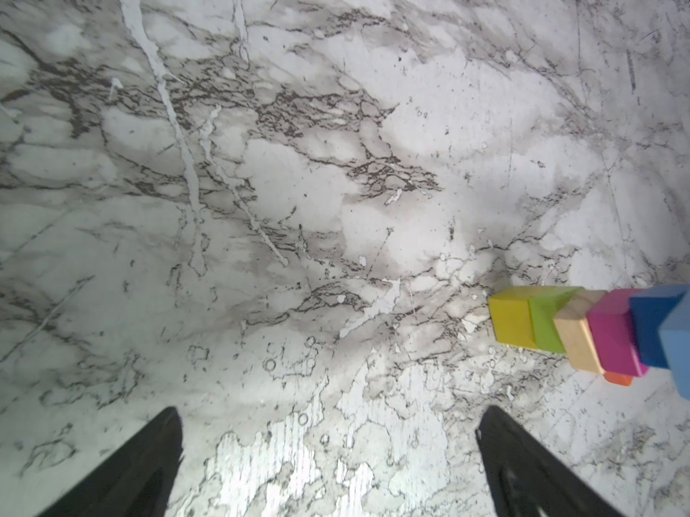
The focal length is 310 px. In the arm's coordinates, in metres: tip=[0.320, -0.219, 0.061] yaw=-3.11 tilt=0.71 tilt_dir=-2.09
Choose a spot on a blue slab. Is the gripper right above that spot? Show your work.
Blue slab: pixel (651, 303)
Where the gripper would land: (274, 378)
Offset right in the picture ≈ 0.147 m
Offset up in the picture ≈ 0.033 m
Picture right, in the arm's axes = (cos(yaw), sin(yaw)) = (cos(-3.11), sin(-3.11)) = (-1.000, -0.032)
Picture up, in the arm's axes = (-sin(yaw), cos(yaw)) = (0.032, -1.000)
Move = offset right · picture right + offset up · picture up = 0.147 · (-1.000, -0.032) + 0.033 · (0.032, -1.000) = (-0.146, -0.038) m
Target = tip + move = (0.320, -0.219) + (-0.146, -0.038) = (0.174, -0.257) m
Length of the move = √((-0.146)² + (-0.038)²) = 0.151 m
Lined up (within 0.02 m)? 0.151 ≥ 0.02, so no
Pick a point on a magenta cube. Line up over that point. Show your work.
Magenta cube: pixel (609, 316)
Where the gripper would land: (274, 378)
Offset right in the picture ≈ 0.142 m
Offset up in the picture ≈ 0.027 m
Picture right, in the arm's axes = (cos(yaw), sin(yaw)) = (cos(-3.11), sin(-3.11)) = (-1.000, -0.032)
Picture up, in the arm's axes = (-sin(yaw), cos(yaw)) = (0.032, -1.000)
Move = offset right · picture right + offset up · picture up = 0.142 · (-1.000, -0.032) + 0.027 · (0.032, -1.000) = (-0.141, -0.032) m
Target = tip + move = (0.320, -0.219) + (-0.141, -0.032) = (0.179, -0.251) m
Length of the move = √((-0.141)² + (-0.032)²) = 0.145 m
Lined up to begin with (within 0.02 m)? 0.145 ≥ 0.02, so no
